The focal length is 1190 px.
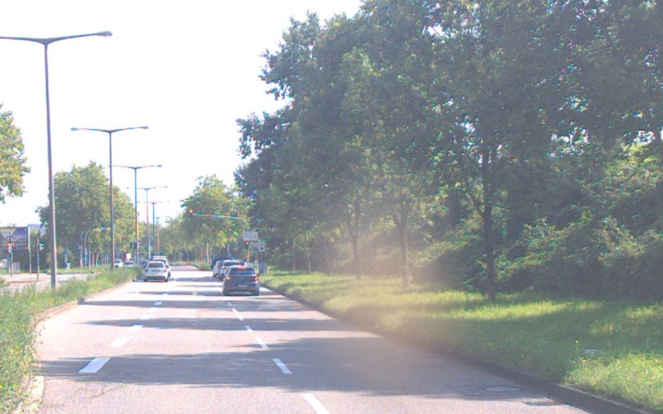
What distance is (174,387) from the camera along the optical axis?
14.8m

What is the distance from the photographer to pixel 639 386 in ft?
41.4

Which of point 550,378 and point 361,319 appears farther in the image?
point 361,319

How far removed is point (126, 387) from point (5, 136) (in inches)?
2408

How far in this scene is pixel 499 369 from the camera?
17525 mm

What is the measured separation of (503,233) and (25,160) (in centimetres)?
3937

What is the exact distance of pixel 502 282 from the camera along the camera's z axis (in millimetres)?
40698

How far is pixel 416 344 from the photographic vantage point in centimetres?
2396

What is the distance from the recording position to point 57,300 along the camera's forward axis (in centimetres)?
3984

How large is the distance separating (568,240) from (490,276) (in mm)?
3380

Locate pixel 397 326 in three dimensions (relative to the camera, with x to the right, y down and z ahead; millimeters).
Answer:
(1503, 2600, 27388)

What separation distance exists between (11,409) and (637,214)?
2631 cm

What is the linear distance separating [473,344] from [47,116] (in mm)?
30014

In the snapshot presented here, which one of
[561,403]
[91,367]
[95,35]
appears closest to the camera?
[561,403]

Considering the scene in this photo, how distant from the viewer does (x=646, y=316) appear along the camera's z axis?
23.4 metres

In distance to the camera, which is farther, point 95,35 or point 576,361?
point 95,35

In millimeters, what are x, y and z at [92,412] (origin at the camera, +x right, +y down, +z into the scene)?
(-2468, 2028, 12128)

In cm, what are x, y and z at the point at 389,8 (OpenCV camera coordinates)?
(173, -573, 3678)

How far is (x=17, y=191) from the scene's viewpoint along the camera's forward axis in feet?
237

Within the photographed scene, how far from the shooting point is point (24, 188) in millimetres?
73075

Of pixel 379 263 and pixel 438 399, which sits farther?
pixel 379 263

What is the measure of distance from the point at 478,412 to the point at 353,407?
136 centimetres

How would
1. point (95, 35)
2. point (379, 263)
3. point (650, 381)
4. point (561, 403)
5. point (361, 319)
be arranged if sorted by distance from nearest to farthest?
point (650, 381) < point (561, 403) < point (361, 319) < point (95, 35) < point (379, 263)
